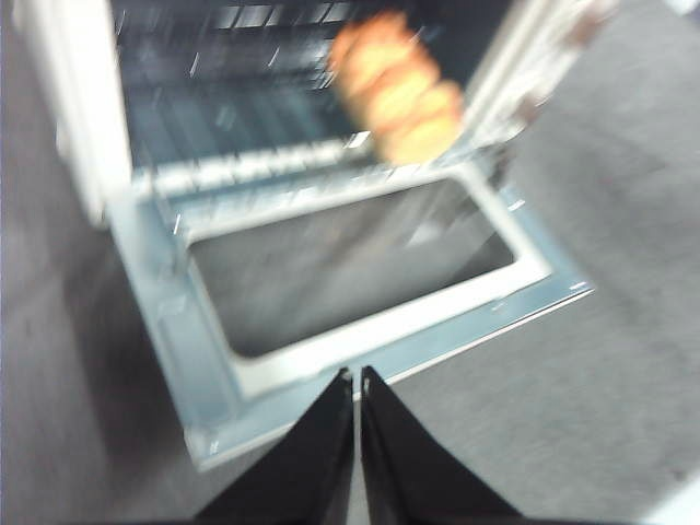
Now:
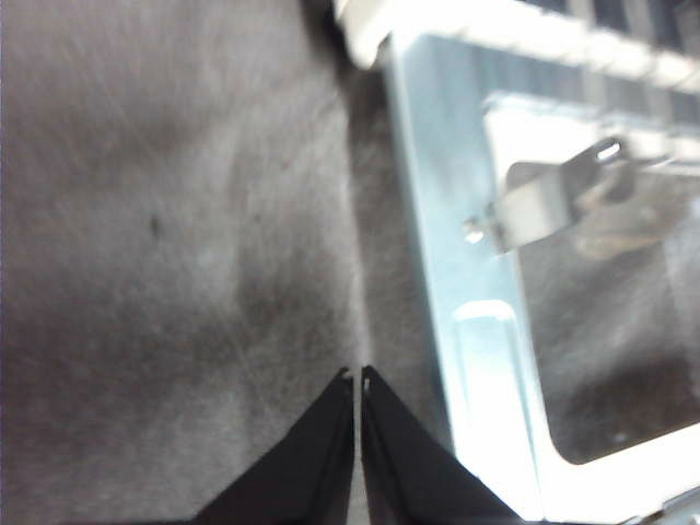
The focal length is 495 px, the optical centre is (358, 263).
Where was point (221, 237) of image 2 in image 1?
[62, 325]
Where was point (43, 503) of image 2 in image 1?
out of view
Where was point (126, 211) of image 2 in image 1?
[10, 327]
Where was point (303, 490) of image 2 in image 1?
on the gripper
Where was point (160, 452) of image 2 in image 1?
[46, 427]
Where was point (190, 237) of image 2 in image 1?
[45, 330]
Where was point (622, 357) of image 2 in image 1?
[346, 314]
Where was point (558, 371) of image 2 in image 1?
[295, 334]
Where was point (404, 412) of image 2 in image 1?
on the gripper
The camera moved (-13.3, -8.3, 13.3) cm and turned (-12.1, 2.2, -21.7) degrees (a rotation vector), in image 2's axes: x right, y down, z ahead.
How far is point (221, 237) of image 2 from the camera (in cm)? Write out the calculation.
In image 1: (62, 325)
Lens distortion: small
Corrected for the turn = (62, 325) rotated by (12.1, -2.2, 21.7) degrees = (48, 100)
Shift in x = 48 − 221 = -173 px
Pixels from centre = 48 − 358 = -310 px
Depth = (focal length × move right − pixels from centre × move ahead) / shift = (495 × (-13.3) − (-310) × 13.3) / (-173) = (-6583.5 − (-4123)) / (-173) = -2460.5 / (-173) = 14.2 cm
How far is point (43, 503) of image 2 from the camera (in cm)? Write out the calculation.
In image 1: out of view, so can't triangulate
Depth ≈ 11.2 cm
